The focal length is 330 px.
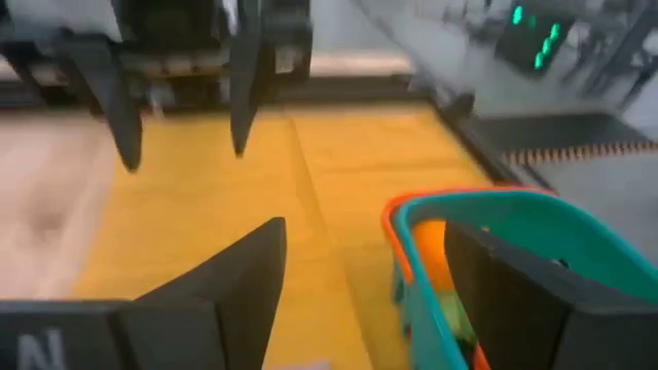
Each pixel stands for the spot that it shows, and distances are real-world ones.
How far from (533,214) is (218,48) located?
11.11 inches

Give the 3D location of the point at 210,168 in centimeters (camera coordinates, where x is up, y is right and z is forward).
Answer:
(1.7, -13.2, 37.7)

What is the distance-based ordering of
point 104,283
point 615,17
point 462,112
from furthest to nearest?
point 615,17 → point 462,112 → point 104,283

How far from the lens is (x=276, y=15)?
0.731 feet

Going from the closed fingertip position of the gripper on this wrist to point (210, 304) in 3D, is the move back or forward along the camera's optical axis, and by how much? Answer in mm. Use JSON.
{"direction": "back", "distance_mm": 52}

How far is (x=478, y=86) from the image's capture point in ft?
8.72

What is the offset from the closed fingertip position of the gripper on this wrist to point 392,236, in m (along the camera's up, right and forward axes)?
(-0.017, 0.032, 0.111)

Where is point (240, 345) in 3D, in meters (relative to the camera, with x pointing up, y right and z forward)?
(-0.035, -0.019, 0.071)

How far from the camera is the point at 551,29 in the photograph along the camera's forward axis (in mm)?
2696

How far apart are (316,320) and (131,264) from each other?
0.16 metres

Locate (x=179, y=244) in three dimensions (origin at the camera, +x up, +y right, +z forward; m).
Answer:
(-0.055, -0.134, 0.301)

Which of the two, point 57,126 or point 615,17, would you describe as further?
point 615,17

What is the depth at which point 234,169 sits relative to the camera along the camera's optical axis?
1.248ft

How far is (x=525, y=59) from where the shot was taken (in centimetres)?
290.6

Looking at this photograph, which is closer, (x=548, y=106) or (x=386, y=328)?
(x=386, y=328)

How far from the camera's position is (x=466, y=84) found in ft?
8.59

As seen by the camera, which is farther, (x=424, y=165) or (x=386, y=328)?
(x=424, y=165)

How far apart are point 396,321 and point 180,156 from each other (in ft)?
0.95

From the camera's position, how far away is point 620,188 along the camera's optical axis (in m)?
1.86

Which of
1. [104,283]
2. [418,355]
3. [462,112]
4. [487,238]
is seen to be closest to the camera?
[487,238]

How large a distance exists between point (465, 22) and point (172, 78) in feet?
13.61

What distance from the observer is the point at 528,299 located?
0.07 meters

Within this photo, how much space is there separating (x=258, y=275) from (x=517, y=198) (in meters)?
0.26

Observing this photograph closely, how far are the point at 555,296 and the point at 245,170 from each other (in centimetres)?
35.0

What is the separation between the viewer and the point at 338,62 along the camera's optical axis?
0.59m

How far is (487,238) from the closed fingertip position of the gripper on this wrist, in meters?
0.04

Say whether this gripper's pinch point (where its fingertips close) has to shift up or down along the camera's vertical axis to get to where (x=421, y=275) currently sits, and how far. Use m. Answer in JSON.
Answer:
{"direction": "down", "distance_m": 0.035}
